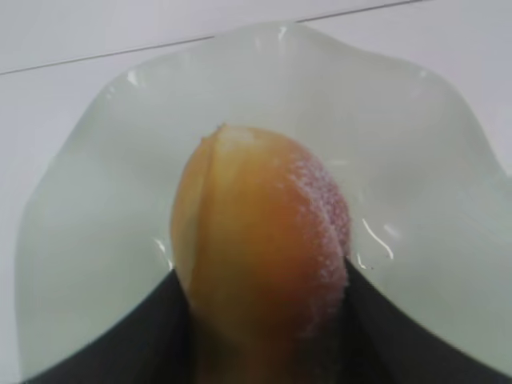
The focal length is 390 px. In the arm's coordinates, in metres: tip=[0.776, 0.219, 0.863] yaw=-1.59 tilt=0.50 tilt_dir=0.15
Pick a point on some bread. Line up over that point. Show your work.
Bread: pixel (280, 296)
Going straight down, the gripper lands at: (264, 283)
Offset right in the image ≈ 0.006 m
Offset up in the image ≈ 0.002 m
Image right, in the arm's axes = (cos(yaw), sin(yaw)) = (cos(-1.59), sin(-1.59)) = (-0.019, -1.000)
Image up, in the arm's axes = (-sin(yaw), cos(yaw)) = (1.000, -0.019)
Move = offset right * image right + offset up * image up = 0.006 * (-0.019, -1.000) + 0.002 * (1.000, -0.019) = (0.002, -0.006) m
Goal = tip + move = (0.776, 0.219) + (0.002, -0.006) = (0.778, 0.213) m
Distance to move = sqrt(0.002^2 + (-0.006)^2) = 0.006 m
Already lined up (within 0.02 m)? 0.006 < 0.02, so yes
